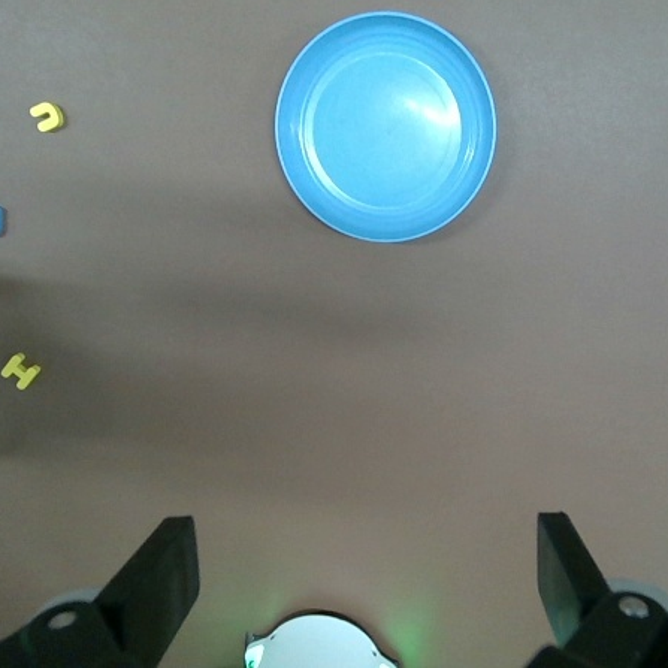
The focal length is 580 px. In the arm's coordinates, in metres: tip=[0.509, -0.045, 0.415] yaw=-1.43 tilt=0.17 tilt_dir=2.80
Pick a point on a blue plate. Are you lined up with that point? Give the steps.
Blue plate: pixel (384, 103)
Where the gripper would land: (425, 259)
Gap right in the image ≈ -0.036 m
Gap up in the image ≈ 0.144 m
Image right, in the arm's axes = (cos(yaw), sin(yaw)) = (cos(-1.43), sin(-1.43)) = (0.140, -0.990)
Image up, in the arm's axes = (-sin(yaw), cos(yaw)) = (0.990, 0.140)
Move = gap right * image right + gap up * image up = -0.036 * (0.140, -0.990) + 0.144 * (0.990, 0.140) = (0.138, 0.056) m
New position = tip + move = (0.509, -0.045) + (0.138, 0.056) = (0.647, 0.011) m
Length of the move = sqrt(0.138^2 + 0.056^2) = 0.149 m
Lined up (within 0.02 m)? 0.149 >= 0.02, so no
